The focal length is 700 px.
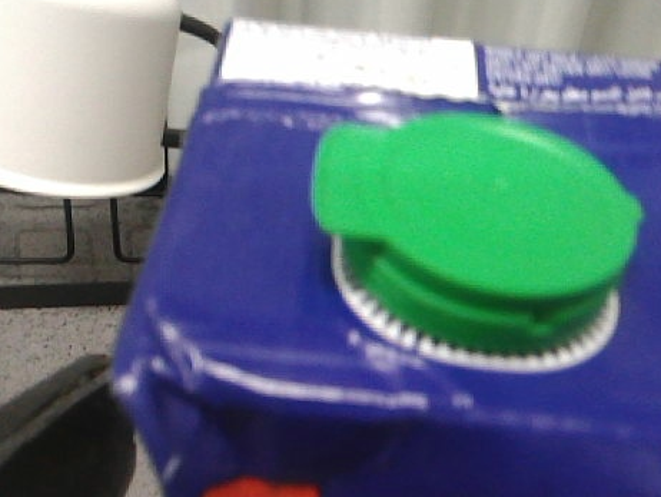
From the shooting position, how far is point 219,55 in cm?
10.1

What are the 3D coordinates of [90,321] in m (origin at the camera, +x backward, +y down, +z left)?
(-0.361, 0.036, 0.119)

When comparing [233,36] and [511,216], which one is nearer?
[511,216]

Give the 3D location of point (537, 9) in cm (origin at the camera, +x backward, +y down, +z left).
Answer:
(-50.6, -17.6, -15.2)

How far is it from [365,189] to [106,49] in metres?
0.24

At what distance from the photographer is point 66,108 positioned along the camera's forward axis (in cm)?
28.8

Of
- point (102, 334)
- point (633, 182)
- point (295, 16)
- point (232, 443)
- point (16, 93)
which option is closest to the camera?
point (232, 443)

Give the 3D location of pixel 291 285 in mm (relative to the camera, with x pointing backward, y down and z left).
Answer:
(-72, 4, 4)

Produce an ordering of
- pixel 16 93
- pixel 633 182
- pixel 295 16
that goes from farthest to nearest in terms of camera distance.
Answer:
1. pixel 295 16
2. pixel 16 93
3. pixel 633 182

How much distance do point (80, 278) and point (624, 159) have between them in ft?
1.08

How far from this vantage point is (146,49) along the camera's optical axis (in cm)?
29.4

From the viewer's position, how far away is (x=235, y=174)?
0.08 metres

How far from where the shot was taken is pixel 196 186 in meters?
0.08

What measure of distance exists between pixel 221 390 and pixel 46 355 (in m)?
0.30

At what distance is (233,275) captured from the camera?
7.2 cm

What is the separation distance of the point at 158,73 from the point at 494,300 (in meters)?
0.27

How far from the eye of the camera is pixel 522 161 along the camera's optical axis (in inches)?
2.97

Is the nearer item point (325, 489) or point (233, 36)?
point (325, 489)

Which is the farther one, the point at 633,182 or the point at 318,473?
the point at 633,182

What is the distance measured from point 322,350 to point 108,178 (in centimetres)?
26.4

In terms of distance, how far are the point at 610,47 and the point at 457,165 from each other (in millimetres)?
525

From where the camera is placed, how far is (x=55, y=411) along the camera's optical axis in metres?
0.08

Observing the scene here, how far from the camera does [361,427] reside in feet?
0.21
